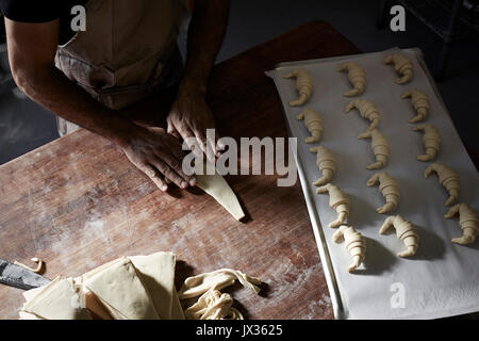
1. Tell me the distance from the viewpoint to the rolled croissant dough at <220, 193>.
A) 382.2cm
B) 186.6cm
B) 186.6cm
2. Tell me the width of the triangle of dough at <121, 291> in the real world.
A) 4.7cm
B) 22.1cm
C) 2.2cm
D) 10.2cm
D) 10.2cm
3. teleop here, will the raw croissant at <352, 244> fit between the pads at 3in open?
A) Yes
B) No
A) Yes
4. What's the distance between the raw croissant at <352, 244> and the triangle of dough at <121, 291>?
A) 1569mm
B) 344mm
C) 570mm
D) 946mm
C) 570mm
